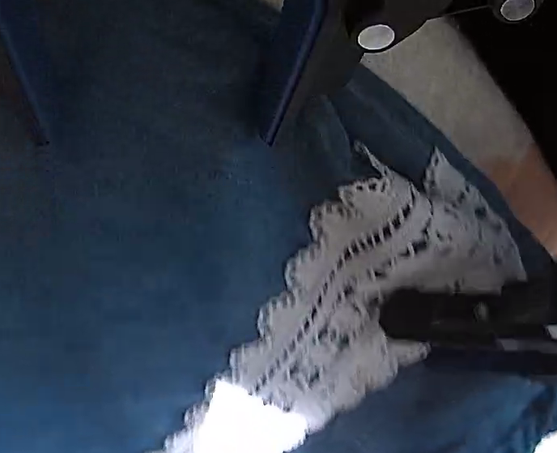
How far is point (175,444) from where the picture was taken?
It's 198mm away.
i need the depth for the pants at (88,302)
Looks like 143mm.
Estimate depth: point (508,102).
I'd estimate 185mm.
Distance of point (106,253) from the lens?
That's 136mm.
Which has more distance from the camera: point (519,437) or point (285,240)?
Point (519,437), I'd say.
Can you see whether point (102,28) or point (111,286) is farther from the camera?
Looks like point (111,286).
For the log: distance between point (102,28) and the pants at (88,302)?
That's roughly 83mm.
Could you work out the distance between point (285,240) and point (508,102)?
I get 113mm.
